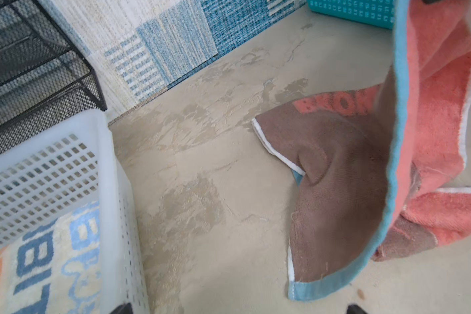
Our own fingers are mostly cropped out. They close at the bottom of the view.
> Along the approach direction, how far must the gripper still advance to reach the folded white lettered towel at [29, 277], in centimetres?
10 centimetres
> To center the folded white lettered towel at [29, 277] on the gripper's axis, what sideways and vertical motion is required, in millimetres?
left by 213 millimetres; down by 111 millimetres
